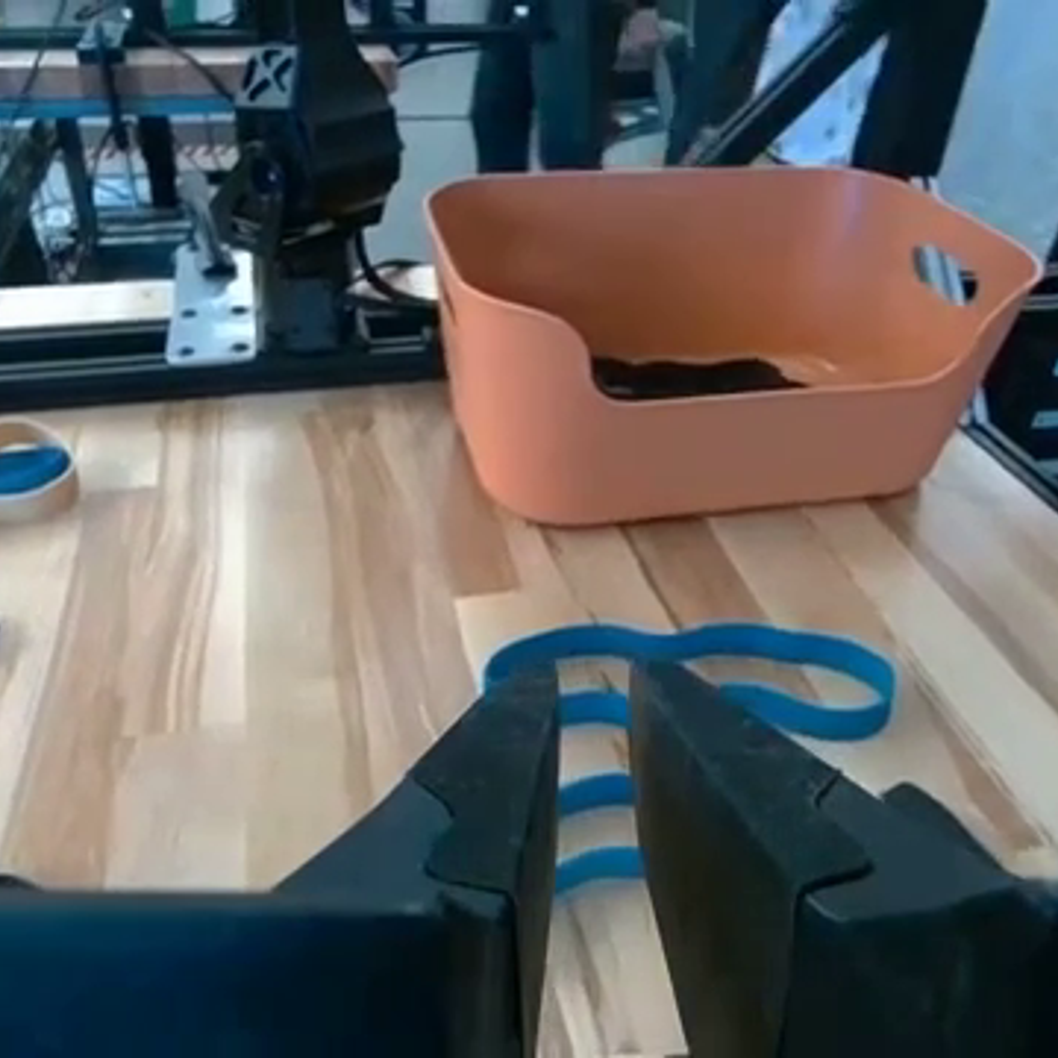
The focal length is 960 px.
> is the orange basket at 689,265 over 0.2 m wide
Yes
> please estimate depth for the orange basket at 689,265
56.0 cm, roughly.
